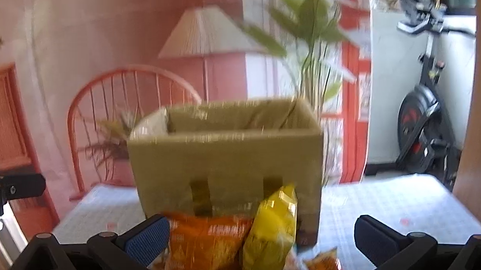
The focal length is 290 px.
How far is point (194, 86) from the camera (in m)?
0.735
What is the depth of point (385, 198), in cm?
60.4
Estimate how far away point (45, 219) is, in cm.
73.7
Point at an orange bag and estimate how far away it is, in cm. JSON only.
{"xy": [203, 246], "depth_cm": 34.8}
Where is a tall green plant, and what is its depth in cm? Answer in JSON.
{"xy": [307, 16], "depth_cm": 73.4}
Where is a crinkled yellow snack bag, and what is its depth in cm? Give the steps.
Location: (270, 240)
Edges: (249, 232), (291, 248)
Size in pixels = sqrt((291 - 249)**2 + (248 - 232)**2) = 45 px
Actual size ~ 5.5 cm
Distance from the camera = focal length * actual size / size in pixels = 290 * 5.5 / 45 = 35.4 cm
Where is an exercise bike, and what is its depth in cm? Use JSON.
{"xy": [425, 134], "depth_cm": 104.5}
